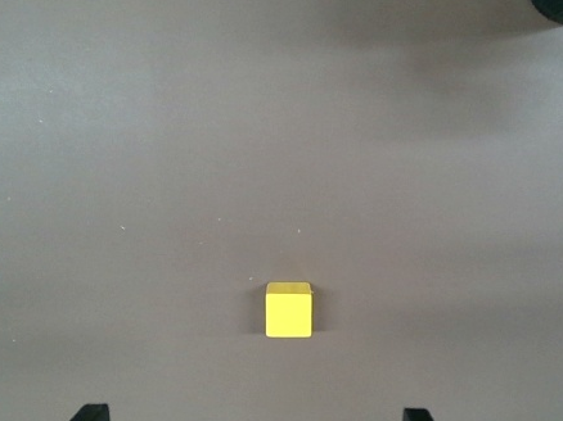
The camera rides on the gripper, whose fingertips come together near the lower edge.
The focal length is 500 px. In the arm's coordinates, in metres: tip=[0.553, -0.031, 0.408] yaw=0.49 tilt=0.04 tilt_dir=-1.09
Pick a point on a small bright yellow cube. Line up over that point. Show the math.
Small bright yellow cube: at (288, 300)
Going straight down, the gripper lands at: (280, 236)
Offset right in the picture ~ 0.008 m
Offset up in the picture ~ -0.064 m
Picture right, in the arm's axes = (cos(yaw), sin(yaw)) = (cos(0.49), sin(0.49)) = (0.882, 0.471)
Picture up, in the arm's axes = (-sin(yaw), cos(yaw)) = (-0.471, 0.882)
Move = offset right * picture right + offset up * picture up = 0.008 * (0.882, 0.471) + (-0.064) * (-0.471, 0.882) = (0.037, -0.053) m
Target = tip + move = (0.553, -0.031) + (0.037, -0.053) = (0.590, -0.084) m
Distance to move = sqrt(0.037**2 + (-0.053)**2) = 0.065 m
Lined up before moving (within 0.02 m)? 0.065 >= 0.02, so no
